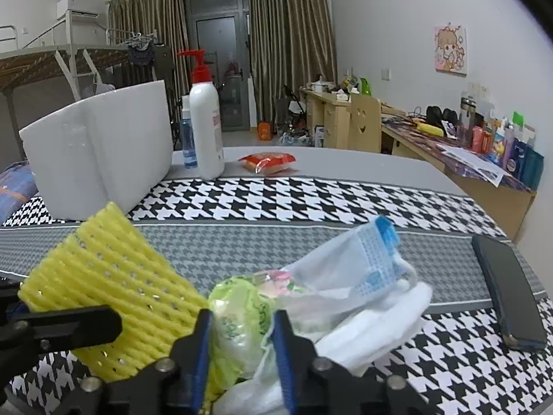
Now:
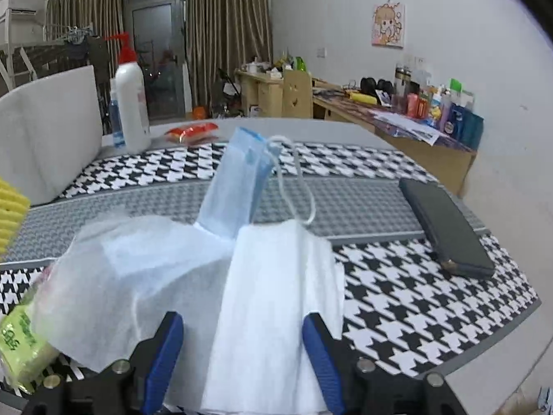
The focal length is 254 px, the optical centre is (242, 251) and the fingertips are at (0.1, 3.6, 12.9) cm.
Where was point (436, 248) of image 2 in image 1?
[501, 320]
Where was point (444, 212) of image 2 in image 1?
[511, 277]
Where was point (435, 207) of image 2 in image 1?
[503, 271]
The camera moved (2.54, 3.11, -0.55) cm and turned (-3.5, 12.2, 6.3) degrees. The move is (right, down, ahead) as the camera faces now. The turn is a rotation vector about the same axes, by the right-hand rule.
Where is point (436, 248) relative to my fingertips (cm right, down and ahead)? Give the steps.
Same point in image 1: (501, 320)
Lens distortion: too large to triangulate
Depth by eye ≈ 17.9 cm
Right of the camera ≈ 17.5 cm
Down from the camera ≈ -0.3 cm
Offset = (right, down, depth) - fingertips = (17.5, -0.3, 17.9) - (0.1, 3.6, 12.9) = (17.4, -3.9, 5.0) cm
If I closed now, would that point be between the fingertips? no
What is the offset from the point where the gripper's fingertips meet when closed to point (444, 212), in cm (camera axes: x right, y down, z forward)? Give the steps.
Same point in image 1: (511, 277)
Lens distortion: too large to triangulate
Depth by eye ≈ 21.3 cm
Right of the camera ≈ 22.5 cm
Down from the camera ≈ -4.4 cm
Offset = (right, down, depth) - fingertips = (22.5, -4.4, 21.3) - (0.1, 3.6, 12.9) = (22.4, -8.0, 8.4) cm
If I closed now, would that point be between the fingertips? no
